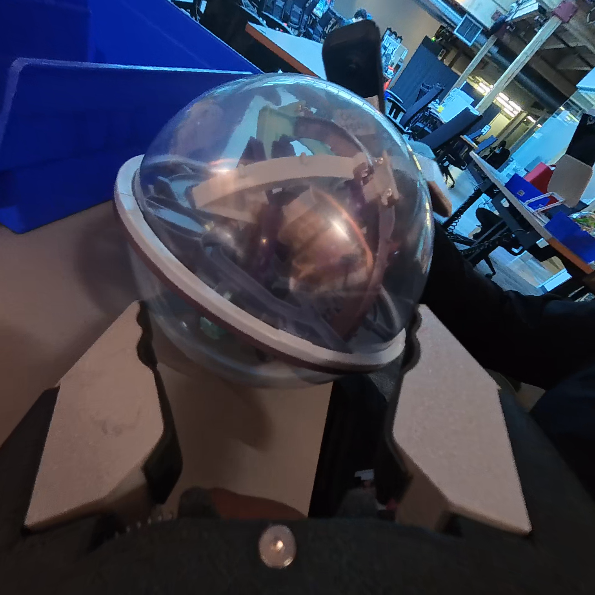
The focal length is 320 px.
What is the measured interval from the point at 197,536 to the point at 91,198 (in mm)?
254

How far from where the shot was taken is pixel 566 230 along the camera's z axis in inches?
74.00

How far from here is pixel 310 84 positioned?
13.2 cm

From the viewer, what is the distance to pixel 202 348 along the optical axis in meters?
0.119

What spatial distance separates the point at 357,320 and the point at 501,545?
0.074 metres

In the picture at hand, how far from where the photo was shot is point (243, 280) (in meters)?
0.104

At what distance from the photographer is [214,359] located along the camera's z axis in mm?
121

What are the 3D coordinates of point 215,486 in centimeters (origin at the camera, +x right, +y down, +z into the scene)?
(-4.3, 9.8, 15.2)

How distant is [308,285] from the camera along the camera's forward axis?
0.110 meters

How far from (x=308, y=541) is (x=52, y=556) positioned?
4.2 centimetres

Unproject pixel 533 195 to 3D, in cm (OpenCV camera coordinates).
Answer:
(171.3, -72.1, 250.5)

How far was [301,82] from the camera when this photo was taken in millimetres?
132

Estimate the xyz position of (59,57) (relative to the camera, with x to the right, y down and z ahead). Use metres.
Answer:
(-0.262, -0.257, 0.355)

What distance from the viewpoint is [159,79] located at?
0.212 meters

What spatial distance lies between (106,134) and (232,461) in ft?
0.703

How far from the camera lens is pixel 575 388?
13.95 inches
